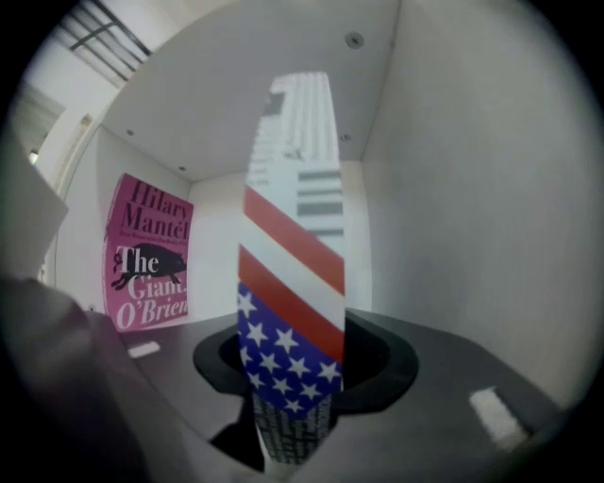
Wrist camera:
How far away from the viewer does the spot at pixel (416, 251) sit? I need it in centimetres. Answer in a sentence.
The spot at pixel (416, 251) appears at a camera distance of 8.9 cm.
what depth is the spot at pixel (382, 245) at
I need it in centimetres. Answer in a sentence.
The spot at pixel (382, 245) sits 15.3 cm from the camera.
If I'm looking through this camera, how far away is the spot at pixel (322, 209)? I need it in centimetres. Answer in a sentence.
In camera coordinates, the spot at pixel (322, 209) has a depth of 6.1 cm.
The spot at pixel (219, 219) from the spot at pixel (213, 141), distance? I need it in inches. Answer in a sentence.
The actual distance between the spot at pixel (219, 219) and the spot at pixel (213, 141) is close to 5.5 in.
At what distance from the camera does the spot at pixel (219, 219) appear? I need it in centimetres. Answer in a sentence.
Relative to the camera, the spot at pixel (219, 219) sits at a depth of 24.9 cm.
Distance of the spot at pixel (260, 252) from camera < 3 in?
yes
